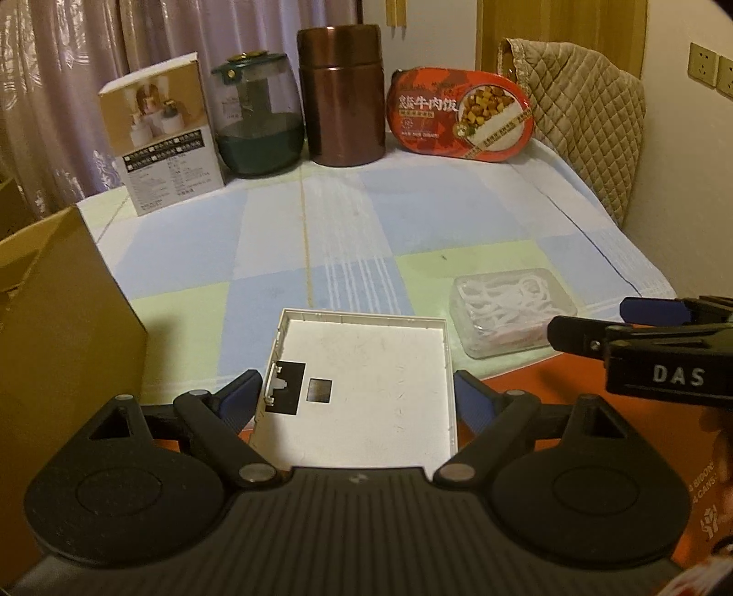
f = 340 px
From the lens, the flat white square plastic plate at (367,381) is about 0.151 m away.
Between the brown metal canister at (341,96) and the printed carton at (165,138), the distance is 0.226 m.
Between the red oval meal box at (463,119) and the printed carton at (165,138), the one closer to the camera is the printed carton.
The checked cloth at (348,229) appears at a camera distance of 0.334 m.
The photo places the brown metal canister at (341,96) at a depth of 0.380 m.
The estimated depth of point (250,237) from the camera is 0.334 m.
Looking at point (475,364) and point (316,167), the one further back is point (316,167).
